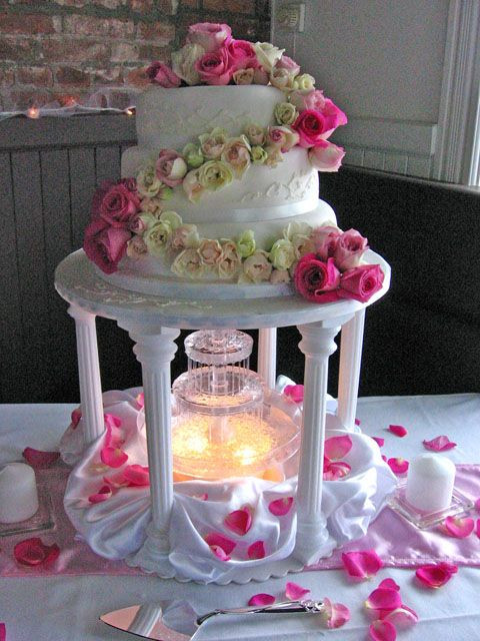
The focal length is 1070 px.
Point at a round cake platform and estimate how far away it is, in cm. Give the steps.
Position in the image: (193, 309)
Opposite edges: (58, 291), (379, 297)
Span in the image = √((379 − 58)² + (297 − 291)²) = 321 px
True span ≈ 38.2 cm
Depth = focal length × true span / span in the image = 1070 × 38.2 / 321 = 127.3 cm
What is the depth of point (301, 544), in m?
1.362
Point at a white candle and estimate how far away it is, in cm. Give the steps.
Position in the image: (430, 483)
Opposite edges: (425, 511), (435, 454)
Span in the image = √((435 − 425)² + (511 − 454)²) = 58 px
True span ≈ 7.7 cm
Depth = focal length × true span / span in the image = 1070 × 7.7 / 58 = 142.1 cm
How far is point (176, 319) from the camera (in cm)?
124.5
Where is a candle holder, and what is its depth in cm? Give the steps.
Position in the image: (424, 514)
Opposite edges: (387, 504), (470, 509)
Span in the image = √((470 − 387)² + (509 − 504)²) = 83 px
True span ≈ 11.3 cm
Depth = focal length × true span / span in the image = 1070 × 11.3 / 83 = 145.7 cm
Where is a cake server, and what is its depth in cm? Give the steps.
Position in the image: (188, 618)
Opposite edges: (104, 622), (322, 606)
Span in the image = √((322 − 104)² + (622 − 606)²) = 219 px
True span ≈ 25.3 cm
Depth = focal length × true span / span in the image = 1070 × 25.3 / 219 = 123.6 cm
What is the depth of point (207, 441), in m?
1.501
